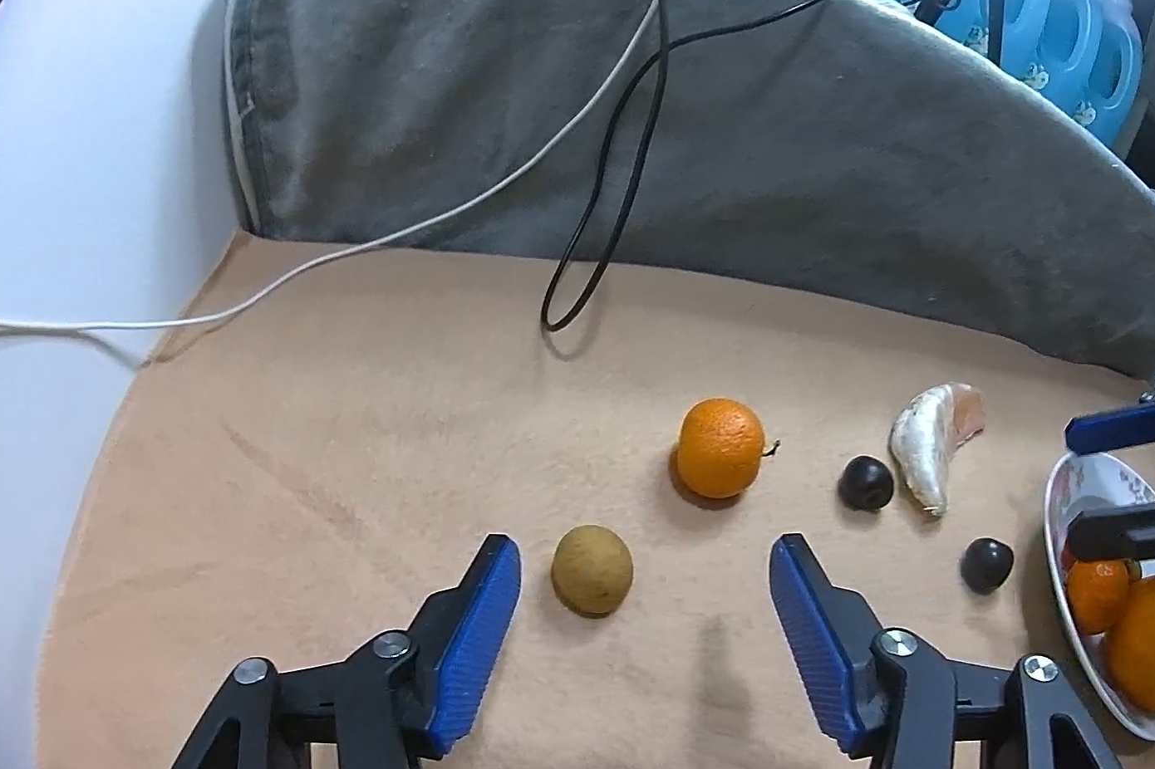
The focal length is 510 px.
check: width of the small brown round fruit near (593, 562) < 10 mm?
no
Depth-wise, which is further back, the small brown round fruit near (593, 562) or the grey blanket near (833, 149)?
The grey blanket is deeper.
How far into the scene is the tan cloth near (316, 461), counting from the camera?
Roughly 0.165 m from the viewpoint.
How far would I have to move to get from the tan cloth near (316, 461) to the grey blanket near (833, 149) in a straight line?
It comes to 0.288 m.
